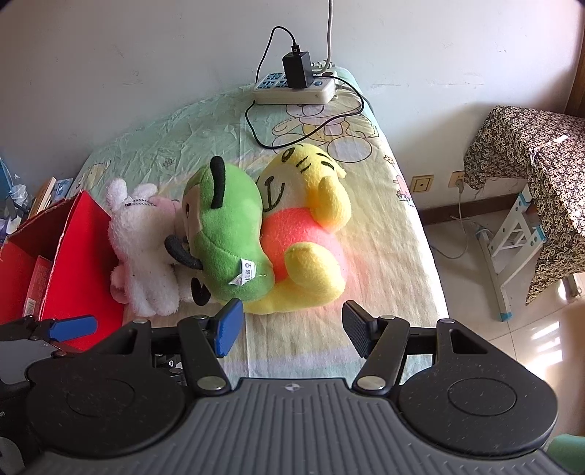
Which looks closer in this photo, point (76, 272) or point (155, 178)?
point (76, 272)

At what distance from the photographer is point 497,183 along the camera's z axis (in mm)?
885

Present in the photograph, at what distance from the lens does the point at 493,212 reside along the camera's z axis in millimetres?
1055

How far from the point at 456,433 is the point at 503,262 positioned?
47.71 inches

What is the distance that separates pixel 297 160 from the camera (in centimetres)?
24.6

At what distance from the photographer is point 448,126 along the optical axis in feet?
2.267

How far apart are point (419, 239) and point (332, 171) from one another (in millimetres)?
126

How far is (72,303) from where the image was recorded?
8.73 inches

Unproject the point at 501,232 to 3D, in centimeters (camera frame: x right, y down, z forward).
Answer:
(78.9, -1.9, 81.9)

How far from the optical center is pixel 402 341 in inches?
3.01

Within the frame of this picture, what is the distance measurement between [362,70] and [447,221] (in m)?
0.823

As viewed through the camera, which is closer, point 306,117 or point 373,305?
point 373,305

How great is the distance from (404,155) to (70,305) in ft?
2.933

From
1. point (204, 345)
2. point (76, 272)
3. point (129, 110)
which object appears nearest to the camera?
point (204, 345)

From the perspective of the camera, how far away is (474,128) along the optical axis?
683 millimetres

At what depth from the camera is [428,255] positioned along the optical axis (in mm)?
271

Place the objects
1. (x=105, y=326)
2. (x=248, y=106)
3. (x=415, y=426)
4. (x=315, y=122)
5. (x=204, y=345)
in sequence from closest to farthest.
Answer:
1. (x=415, y=426)
2. (x=204, y=345)
3. (x=105, y=326)
4. (x=315, y=122)
5. (x=248, y=106)

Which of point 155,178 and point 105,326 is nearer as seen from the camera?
point 105,326

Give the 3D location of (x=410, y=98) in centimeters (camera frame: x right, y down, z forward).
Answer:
(31.4, -37.5, 61.9)

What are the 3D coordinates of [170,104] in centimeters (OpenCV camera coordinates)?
(-31.7, -34.1, 58.8)

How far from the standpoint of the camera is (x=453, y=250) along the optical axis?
3.367ft

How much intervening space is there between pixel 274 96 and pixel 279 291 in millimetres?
401

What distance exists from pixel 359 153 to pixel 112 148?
0.644 m
